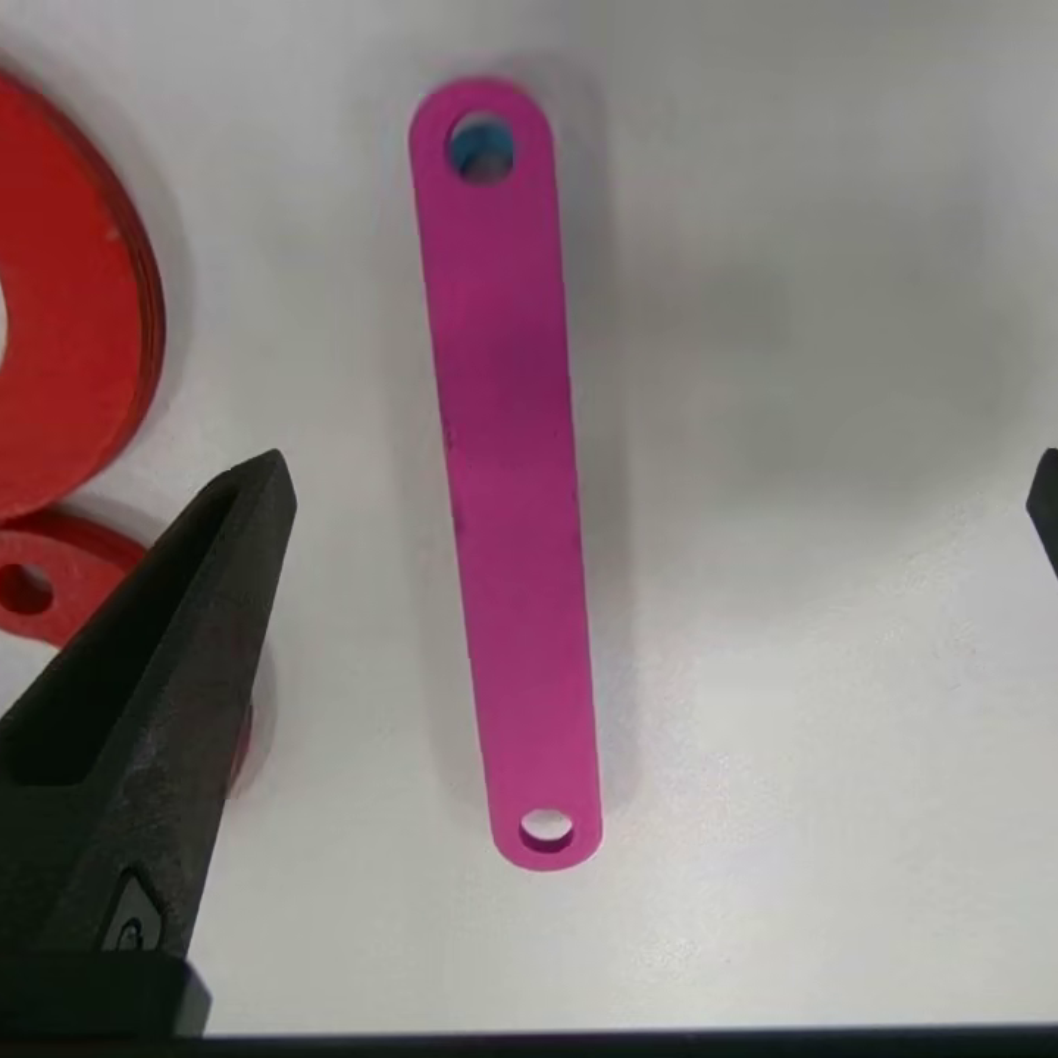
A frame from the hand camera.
Question: Please tell me the depth of the pink strip @ [513, 469] as seen from the camera.
Answer: 144 millimetres

Question: Before I do anything, I need to know how wide the pink strip @ [513, 469] is.
Answer: 20 millimetres

Question: Need to know how long the pink strip @ [513, 469] is before moving on.
Answer: 130 millimetres

